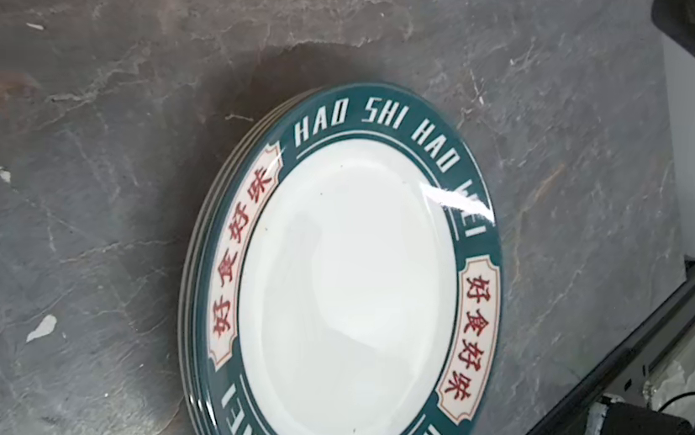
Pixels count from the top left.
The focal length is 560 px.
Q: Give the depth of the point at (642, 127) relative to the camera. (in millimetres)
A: 571 mm
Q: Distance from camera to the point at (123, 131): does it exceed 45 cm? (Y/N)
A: N
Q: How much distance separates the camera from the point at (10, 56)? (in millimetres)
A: 194 mm
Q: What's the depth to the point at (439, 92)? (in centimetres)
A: 36.1 cm
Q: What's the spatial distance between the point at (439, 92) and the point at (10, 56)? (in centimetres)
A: 24.7 cm
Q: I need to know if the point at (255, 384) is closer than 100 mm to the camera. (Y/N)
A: N
